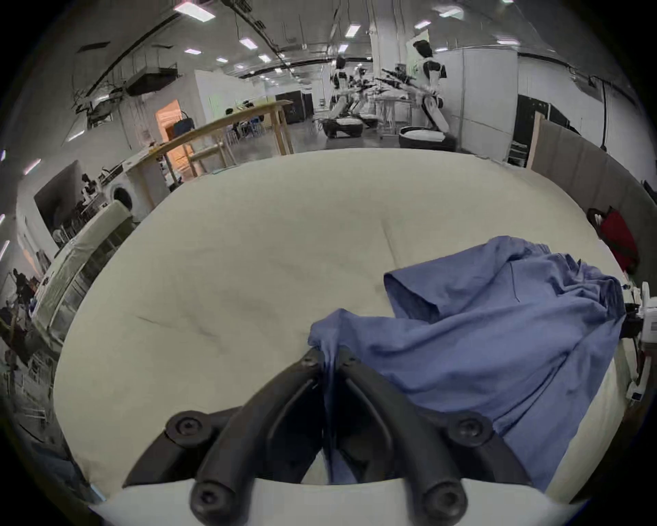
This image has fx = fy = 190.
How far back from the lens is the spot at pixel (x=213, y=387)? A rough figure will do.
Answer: ~156 mm.
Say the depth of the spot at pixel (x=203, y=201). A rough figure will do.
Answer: ~529 mm.
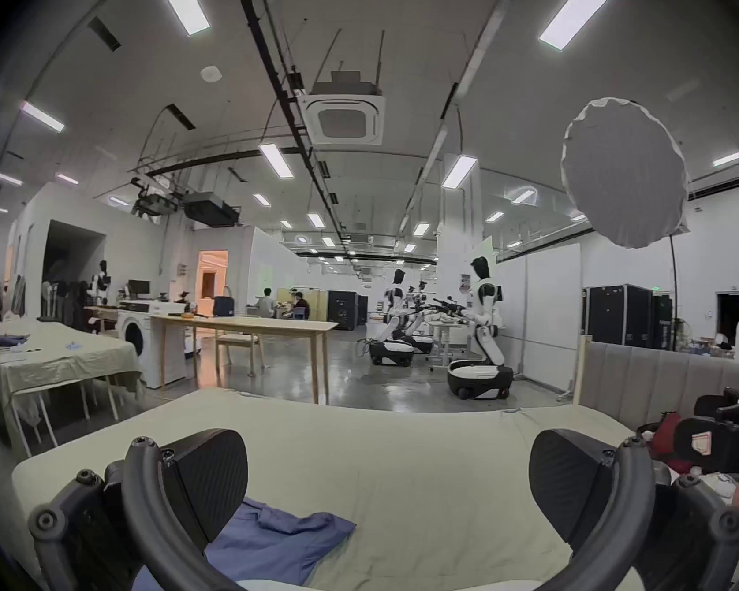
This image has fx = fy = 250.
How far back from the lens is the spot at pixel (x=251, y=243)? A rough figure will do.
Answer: ~6673 mm.
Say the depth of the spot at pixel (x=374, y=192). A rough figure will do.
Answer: ~8203 mm.
